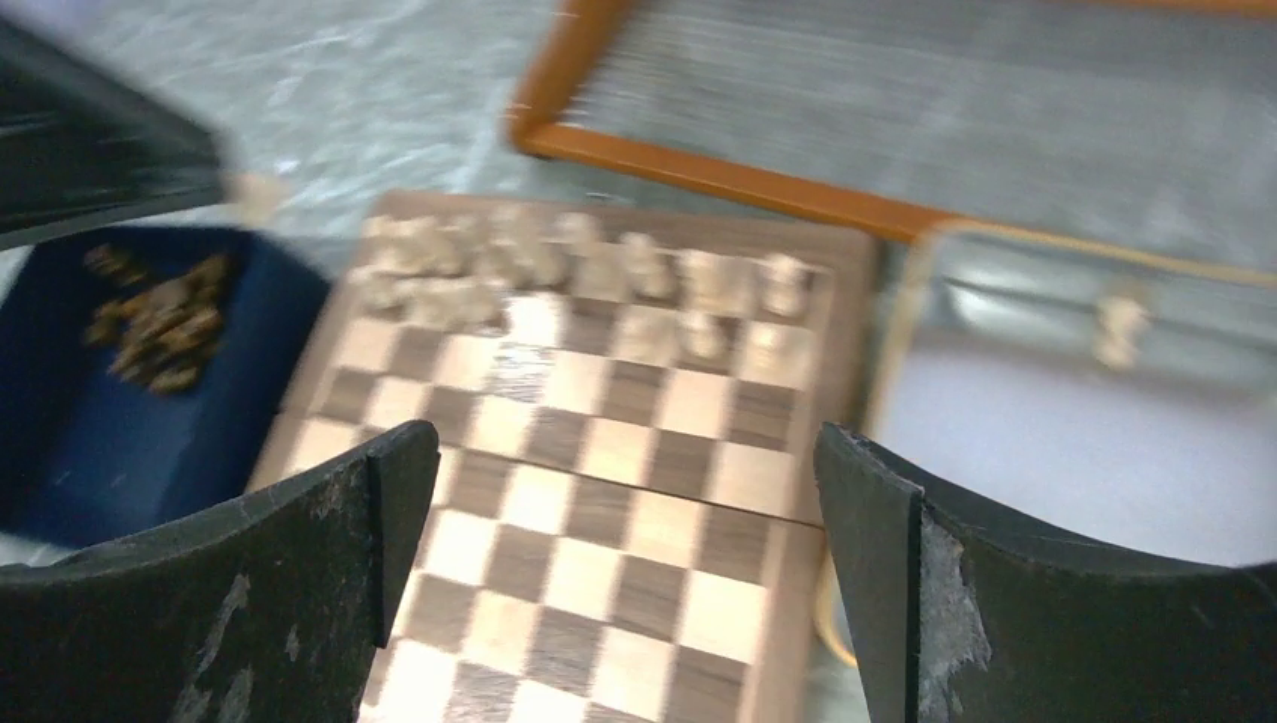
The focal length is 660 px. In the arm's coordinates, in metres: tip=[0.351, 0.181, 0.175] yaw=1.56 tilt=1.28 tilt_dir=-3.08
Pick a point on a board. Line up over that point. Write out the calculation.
Board: pixel (609, 595)
Where the gripper would land: (713, 530)
Offset right in the picture: about -0.046 m
Offset up in the picture: about -0.025 m
Picture right, in the arm's axes = (cos(yaw), sin(yaw)) = (cos(1.56), sin(1.56)) = (0.011, 1.000)
Picture up, in the arm's axes = (-sin(yaw), cos(yaw)) = (-1.000, 0.011)
Move = offset right * picture right + offset up * picture up = -0.046 * (0.011, 1.000) + (-0.025) * (-1.000, 0.011) = (0.024, -0.046) m
Target = tip + move = (0.351, 0.181) + (0.024, -0.046) = (0.375, 0.135) m
Distance to move = sqrt(0.024^2 + (-0.046)^2) = 0.052 m
Lined up already (within 0.02 m)? 0.052 >= 0.02, so no
